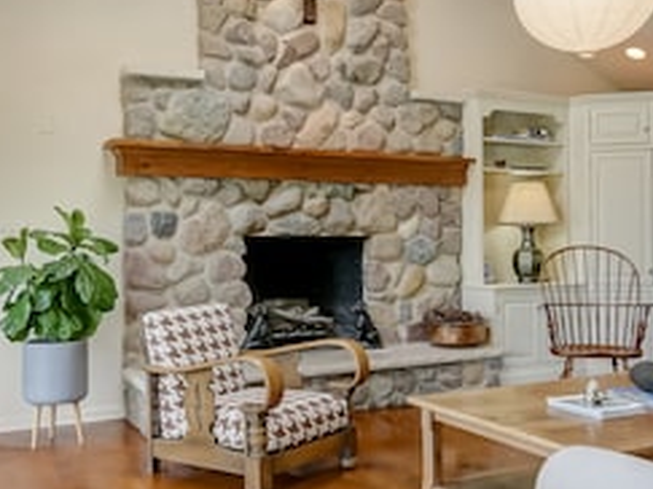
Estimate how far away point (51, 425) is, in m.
4.789
